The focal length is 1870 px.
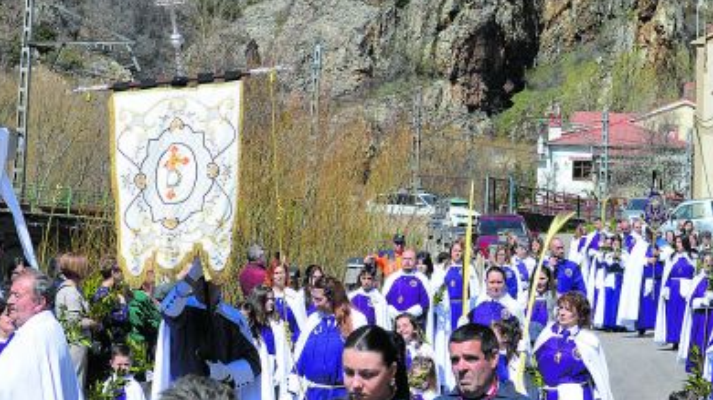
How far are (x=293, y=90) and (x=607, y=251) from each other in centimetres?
2732

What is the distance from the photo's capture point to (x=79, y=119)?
48.6 metres

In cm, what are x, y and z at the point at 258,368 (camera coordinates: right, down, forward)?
(-58, 100, 1118)

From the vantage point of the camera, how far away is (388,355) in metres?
6.76

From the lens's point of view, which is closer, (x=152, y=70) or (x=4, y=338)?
(x=4, y=338)

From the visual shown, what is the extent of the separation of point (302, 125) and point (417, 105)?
2988 centimetres

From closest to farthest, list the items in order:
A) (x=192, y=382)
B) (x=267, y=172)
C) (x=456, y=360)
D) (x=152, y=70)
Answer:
(x=192, y=382)
(x=456, y=360)
(x=267, y=172)
(x=152, y=70)

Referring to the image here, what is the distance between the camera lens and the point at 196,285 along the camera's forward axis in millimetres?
10902

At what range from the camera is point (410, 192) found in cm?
4456

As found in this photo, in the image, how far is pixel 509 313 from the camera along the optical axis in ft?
52.0

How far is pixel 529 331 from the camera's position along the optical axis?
47.3ft

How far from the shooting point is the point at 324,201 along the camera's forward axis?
3799cm

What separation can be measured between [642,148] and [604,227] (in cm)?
4580

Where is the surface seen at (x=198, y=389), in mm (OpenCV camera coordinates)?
(-452, 543, 5352)

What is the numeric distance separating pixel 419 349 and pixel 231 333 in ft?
11.7

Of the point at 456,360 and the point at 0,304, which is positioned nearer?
the point at 456,360

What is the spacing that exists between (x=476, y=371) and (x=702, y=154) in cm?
5273

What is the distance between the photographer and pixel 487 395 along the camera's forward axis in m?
7.93

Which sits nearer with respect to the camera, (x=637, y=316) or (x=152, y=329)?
(x=152, y=329)

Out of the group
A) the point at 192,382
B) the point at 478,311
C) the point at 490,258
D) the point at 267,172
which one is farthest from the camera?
the point at 267,172

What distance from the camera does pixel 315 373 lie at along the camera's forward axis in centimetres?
1471

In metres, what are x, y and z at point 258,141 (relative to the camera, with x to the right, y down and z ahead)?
(-1.91, -1.14, 36.51)

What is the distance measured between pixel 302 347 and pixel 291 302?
3.36 m
